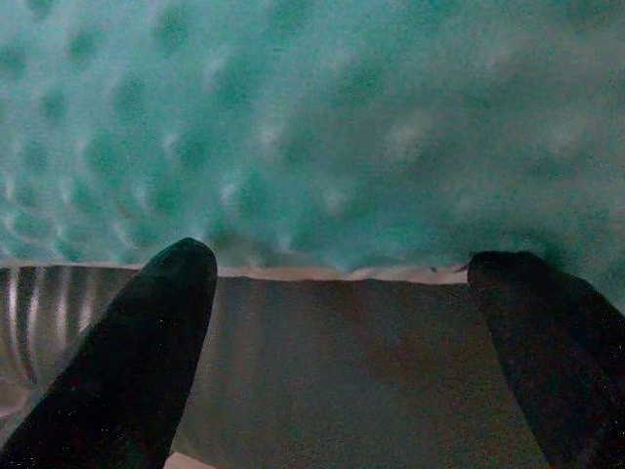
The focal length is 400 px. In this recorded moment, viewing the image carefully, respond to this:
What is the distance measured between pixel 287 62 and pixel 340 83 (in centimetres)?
1.1

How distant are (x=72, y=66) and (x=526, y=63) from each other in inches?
3.69

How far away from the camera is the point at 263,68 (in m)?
0.07

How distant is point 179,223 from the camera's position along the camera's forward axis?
0.342 ft

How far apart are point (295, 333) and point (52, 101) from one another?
121 mm

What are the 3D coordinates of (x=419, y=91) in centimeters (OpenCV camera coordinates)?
(1.9, -2.5, 7.0)

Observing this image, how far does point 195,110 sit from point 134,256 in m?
0.06

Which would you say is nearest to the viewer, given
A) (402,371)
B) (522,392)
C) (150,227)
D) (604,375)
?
(604,375)

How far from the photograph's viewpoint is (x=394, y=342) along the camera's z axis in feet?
0.50

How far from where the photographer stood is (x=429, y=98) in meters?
0.07

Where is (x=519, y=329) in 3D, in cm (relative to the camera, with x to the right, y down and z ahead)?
(4.2, 2.0, 7.9)

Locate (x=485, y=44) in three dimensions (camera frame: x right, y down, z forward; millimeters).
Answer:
(29, -31, 64)

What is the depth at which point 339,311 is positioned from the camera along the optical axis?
161mm

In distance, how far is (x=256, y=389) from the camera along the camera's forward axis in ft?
0.60

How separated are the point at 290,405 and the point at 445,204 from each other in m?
0.13

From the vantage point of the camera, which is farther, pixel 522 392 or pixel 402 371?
pixel 402 371

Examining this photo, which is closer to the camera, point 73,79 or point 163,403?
point 163,403

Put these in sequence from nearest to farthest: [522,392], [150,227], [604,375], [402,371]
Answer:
[604,375]
[522,392]
[150,227]
[402,371]

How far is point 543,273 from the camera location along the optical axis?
0.264ft

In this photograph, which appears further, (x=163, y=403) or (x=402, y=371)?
(x=402, y=371)

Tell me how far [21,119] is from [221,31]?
0.06 metres

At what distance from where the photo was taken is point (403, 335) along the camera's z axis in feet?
0.49

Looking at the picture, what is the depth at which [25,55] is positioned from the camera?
0.09m
